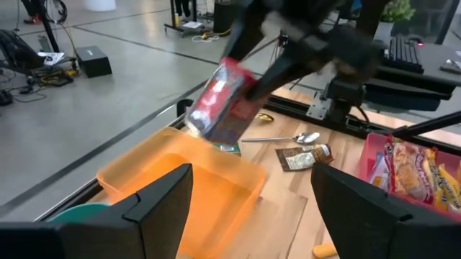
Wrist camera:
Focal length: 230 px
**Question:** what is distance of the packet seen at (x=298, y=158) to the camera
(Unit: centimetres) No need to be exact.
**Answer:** About 55 centimetres from the camera.

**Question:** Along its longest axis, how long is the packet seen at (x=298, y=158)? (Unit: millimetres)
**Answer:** It's 121 millimetres long.

